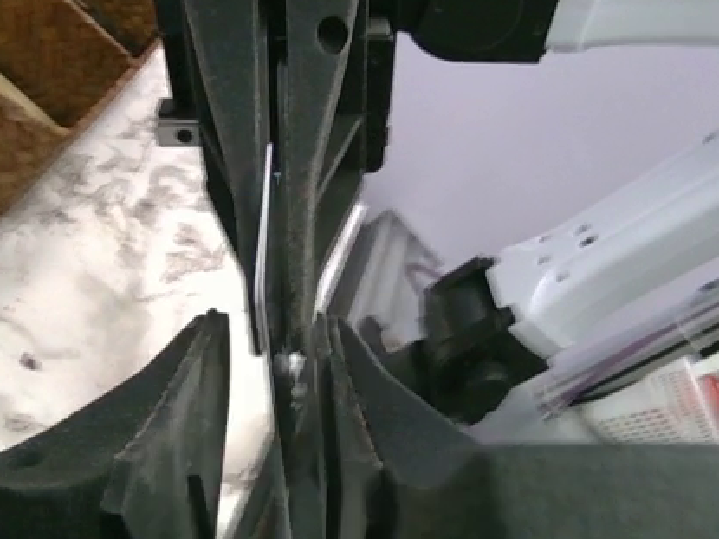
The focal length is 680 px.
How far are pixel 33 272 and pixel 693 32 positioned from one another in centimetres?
34.0

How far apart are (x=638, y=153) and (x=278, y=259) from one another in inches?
25.04

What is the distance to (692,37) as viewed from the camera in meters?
0.297

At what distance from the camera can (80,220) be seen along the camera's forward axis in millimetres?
402

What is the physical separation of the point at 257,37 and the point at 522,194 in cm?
62.2

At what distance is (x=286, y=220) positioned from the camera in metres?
0.170

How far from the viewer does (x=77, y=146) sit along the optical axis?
0.435 m

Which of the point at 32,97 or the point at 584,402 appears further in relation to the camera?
the point at 584,402

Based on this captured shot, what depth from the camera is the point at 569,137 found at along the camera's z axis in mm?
718

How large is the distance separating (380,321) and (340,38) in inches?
18.50

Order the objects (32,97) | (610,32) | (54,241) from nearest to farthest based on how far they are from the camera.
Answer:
(610,32)
(54,241)
(32,97)

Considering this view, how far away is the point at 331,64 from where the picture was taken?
169 millimetres

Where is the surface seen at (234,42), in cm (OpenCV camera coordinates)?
(-3.1, -5.7, 16.7)

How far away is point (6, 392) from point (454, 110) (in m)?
0.539

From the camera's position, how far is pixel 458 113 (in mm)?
720

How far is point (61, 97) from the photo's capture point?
0.408m

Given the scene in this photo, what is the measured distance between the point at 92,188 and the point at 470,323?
26.1 cm

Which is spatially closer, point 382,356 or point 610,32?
point 610,32

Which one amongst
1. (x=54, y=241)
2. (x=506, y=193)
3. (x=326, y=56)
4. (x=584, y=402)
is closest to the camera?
(x=326, y=56)

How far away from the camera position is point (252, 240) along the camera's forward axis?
170 millimetres

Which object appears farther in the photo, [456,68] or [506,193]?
[506,193]

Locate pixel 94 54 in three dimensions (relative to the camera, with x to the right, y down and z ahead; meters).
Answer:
(-0.159, -0.129, 0.391)

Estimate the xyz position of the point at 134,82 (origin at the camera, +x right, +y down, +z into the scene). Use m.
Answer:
(-0.182, -0.151, 0.528)
